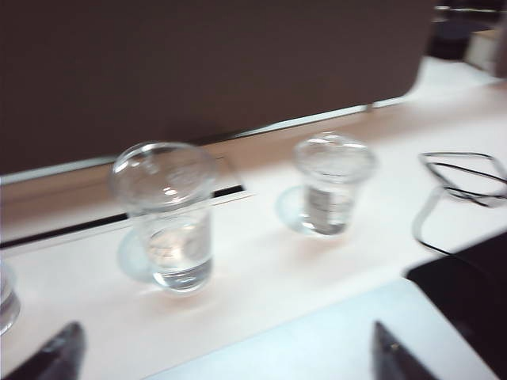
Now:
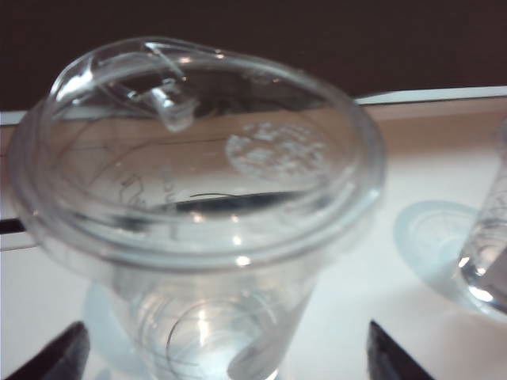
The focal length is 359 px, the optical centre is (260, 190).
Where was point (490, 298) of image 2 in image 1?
[313, 227]
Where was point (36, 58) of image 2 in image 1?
[61, 135]
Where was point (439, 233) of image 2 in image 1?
[298, 202]
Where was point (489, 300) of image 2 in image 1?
[313, 228]
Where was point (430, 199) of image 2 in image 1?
[298, 184]
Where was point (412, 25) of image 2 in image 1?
[281, 84]
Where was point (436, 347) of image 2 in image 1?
[286, 252]
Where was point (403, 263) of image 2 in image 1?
[277, 218]
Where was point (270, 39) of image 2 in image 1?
[197, 104]
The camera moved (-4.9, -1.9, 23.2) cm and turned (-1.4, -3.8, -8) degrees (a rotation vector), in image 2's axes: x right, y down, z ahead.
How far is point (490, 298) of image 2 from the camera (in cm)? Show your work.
Same point in image 1: (313, 227)
Lens distortion: small
With the camera's turn undone = (313, 227) rotated by (1.4, 3.8, 8) degrees = (332, 227)
Parallax in x = 332 - 490 = -158 px
Pixels from centre = 332 - 260 = 72 px
Depth = (focal length * move right - pixels from centre * move ahead) / parallax = (359 * (-4.9) - 72 * 23.2) / (-158) = (-1759.1 - 1670.4) / (-158) = -3429.5 / (-158) = 21.7 cm
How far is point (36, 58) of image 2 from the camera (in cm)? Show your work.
Same point in image 1: (61, 135)
Lens distortion: small
With the camera's turn undone = (61, 135) rotated by (1.4, 3.8, 8) degrees = (100, 103)
Parallax in x = 100 - 36 = 64 px
Pixels from centre = 100 - 260 = -160 px
Depth = (focal length * move right - pixels from centre * move ahead) / parallax = (359 * (-4.9) - (-160) * 23.2) / 64 = (-1759.1 - (-3712)) / 64 = 1952.9 / 64 = 30.5 cm
